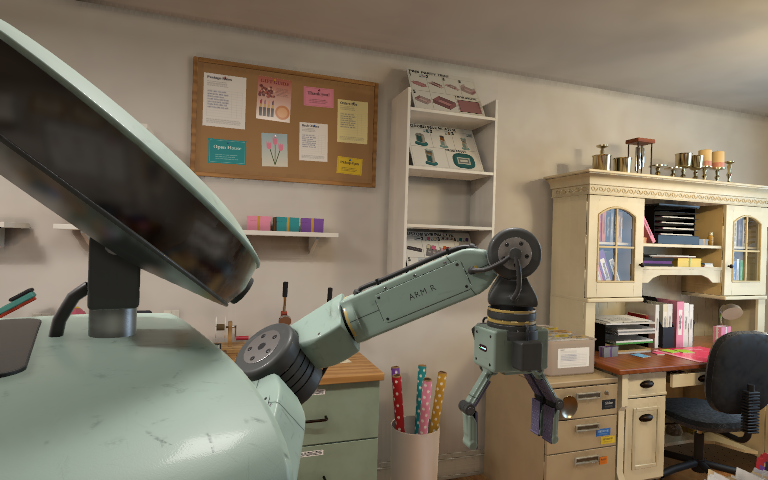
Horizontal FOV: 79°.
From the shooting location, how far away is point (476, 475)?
279.4 centimetres

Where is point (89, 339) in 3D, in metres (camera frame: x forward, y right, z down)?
(0.294, -0.185, 0.063)

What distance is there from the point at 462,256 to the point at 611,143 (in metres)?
2.972

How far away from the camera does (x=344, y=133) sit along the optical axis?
252.4 cm

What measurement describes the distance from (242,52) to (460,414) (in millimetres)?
2346

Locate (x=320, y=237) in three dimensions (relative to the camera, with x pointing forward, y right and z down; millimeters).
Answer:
(2497, -340, -13)

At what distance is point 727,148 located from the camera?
3495 millimetres

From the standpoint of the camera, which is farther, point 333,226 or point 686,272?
point 686,272

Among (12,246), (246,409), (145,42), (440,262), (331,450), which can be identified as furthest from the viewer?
(145,42)

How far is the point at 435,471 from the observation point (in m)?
2.404

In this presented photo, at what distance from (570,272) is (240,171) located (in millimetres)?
1961

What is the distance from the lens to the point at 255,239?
238.8 cm

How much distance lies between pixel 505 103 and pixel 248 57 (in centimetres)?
151.9

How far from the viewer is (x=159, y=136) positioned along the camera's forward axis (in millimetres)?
2238

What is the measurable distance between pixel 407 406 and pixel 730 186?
96.34 inches

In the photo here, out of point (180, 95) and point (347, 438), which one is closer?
point (347, 438)

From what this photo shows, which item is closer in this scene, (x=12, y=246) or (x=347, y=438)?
(x=347, y=438)

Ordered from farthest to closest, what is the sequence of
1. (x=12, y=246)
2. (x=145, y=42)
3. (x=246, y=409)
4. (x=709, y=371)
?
1. (x=709, y=371)
2. (x=145, y=42)
3. (x=12, y=246)
4. (x=246, y=409)

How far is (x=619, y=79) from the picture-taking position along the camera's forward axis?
2.918 metres

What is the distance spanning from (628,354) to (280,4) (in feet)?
8.628

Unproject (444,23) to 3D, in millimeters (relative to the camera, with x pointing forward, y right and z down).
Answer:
(2239, 290, -1039)

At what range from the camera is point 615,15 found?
2.113 meters

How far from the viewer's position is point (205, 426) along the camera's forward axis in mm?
196
